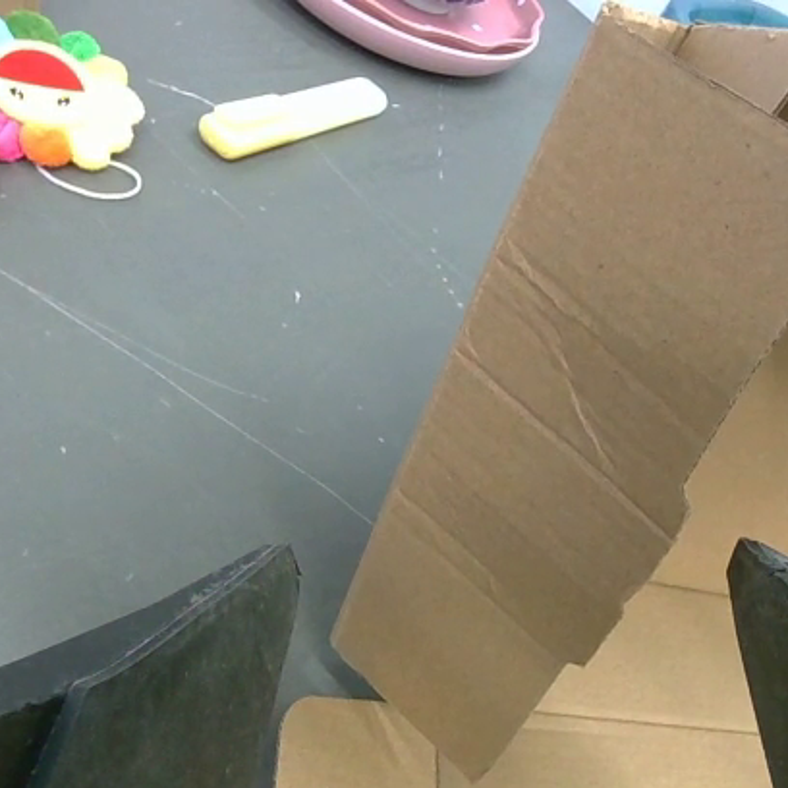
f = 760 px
[request] If the frame stays fixed, which way must the picture move to put the box at (732, 337) in the centre, left or right?
1. left
2. right
[reply] 1
[request] Which half of the frame is the worse place to drop a tool that must not touch the part of the box at (732, 337), left or right?
1. right
2. left
[reply] 1
